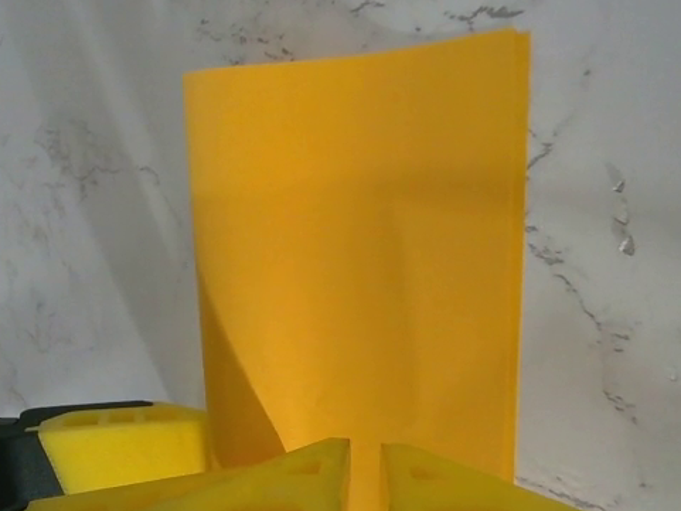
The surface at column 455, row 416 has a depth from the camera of 5 in.
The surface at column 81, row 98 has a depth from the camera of 10 in.
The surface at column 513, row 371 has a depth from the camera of 4 in.
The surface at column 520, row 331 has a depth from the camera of 4 in.
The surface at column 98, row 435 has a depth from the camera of 7 in.
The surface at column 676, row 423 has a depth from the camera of 3 in.
